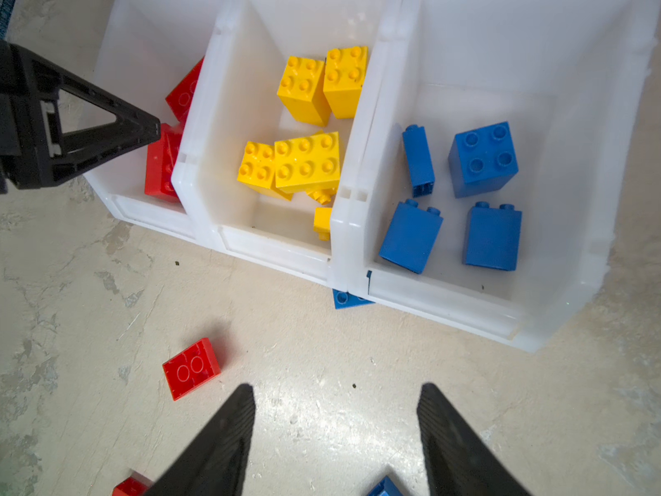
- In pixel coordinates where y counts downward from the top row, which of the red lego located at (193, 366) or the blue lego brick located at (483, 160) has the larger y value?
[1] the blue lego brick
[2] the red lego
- [2] the red lego
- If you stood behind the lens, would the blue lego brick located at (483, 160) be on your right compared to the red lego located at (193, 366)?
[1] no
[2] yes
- [2] yes
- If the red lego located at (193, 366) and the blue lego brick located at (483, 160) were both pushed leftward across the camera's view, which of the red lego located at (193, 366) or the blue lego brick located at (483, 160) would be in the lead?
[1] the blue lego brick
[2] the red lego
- [2] the red lego
